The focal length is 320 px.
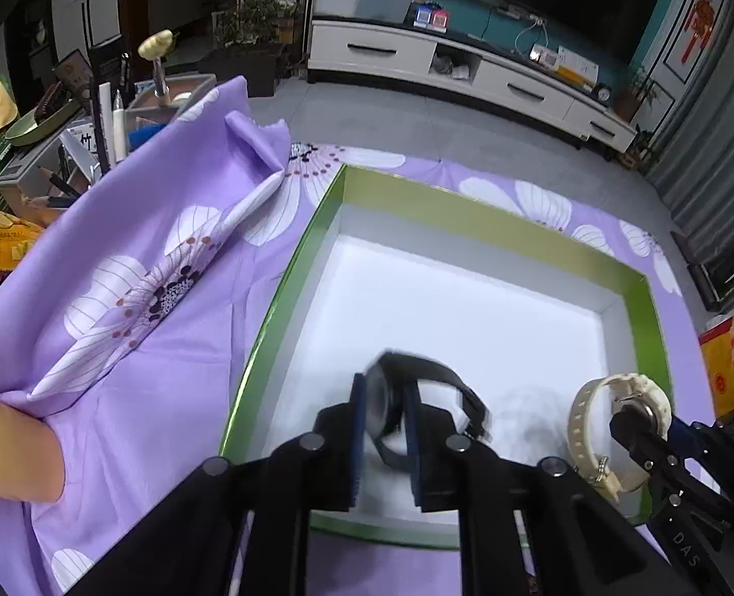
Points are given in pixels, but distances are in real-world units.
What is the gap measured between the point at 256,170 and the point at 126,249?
141mm

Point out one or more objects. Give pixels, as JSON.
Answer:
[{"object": "black watch", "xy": [429, 387]}]

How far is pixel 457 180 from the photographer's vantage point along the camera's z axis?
326mm

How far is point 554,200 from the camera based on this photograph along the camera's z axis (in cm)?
34.3

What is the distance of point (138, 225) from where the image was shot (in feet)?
0.59

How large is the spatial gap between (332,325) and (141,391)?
0.14m

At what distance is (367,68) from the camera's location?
1252 mm

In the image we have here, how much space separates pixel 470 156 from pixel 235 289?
48.37 inches

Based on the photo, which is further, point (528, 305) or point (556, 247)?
point (528, 305)

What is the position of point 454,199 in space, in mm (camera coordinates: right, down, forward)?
(58, -66, 199)

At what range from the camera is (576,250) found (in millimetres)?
201

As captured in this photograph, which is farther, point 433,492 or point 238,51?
point 238,51

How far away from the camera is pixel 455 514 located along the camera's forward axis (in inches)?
6.15

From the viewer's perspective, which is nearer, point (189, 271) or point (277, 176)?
point (189, 271)

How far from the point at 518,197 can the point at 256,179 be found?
0.29 m

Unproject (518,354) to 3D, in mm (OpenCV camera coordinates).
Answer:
(116, 44, 220)

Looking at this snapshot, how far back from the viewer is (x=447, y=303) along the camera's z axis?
0.23 metres

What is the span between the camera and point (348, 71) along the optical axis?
49.98 inches
